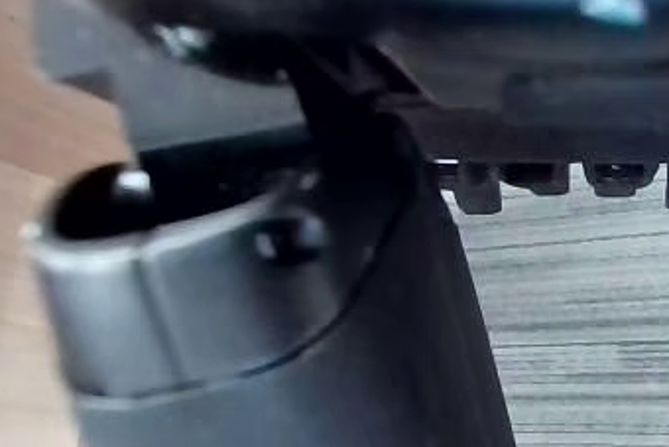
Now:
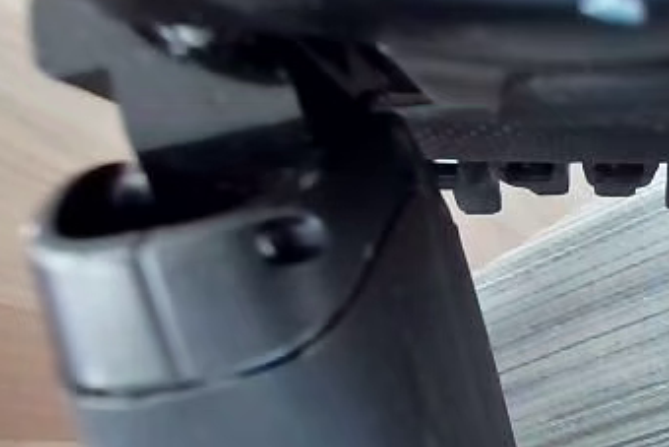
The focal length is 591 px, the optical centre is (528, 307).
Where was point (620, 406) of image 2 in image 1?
[640, 308]
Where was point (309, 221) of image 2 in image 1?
on the gripper
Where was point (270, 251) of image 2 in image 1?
on the gripper
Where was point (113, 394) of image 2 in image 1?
on the gripper
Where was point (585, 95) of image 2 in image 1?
on the gripper
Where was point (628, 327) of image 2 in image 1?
out of view
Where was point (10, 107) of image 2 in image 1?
out of view
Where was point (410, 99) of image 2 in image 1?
on the gripper
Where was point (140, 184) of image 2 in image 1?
on the gripper
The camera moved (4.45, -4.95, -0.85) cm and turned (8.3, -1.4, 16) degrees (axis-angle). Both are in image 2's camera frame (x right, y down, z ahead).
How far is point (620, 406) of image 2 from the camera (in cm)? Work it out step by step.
Same point in image 1: (640, 308)
Lens distortion: small
Without the rotation = (640, 308) rotated by (-8.3, 1.4, -16) degrees = (664, 360)
Parallax in y = 360 - 406 = -46 px
Pixels from centre = 360 - 307 = 53 px
Depth = (focal length × move down - pixels from centre × move ahead) / parallax = (591 × (-4.95) - 53 × (-0.85)) / (-46) = (-2925.45 - (-45.05)) / (-46) = -2880.4 / (-46) = 62.6 cm
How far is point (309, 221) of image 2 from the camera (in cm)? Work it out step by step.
Same point in image 1: it moves with the camera, so can't triangulate
Depth ≈ 4.8 cm
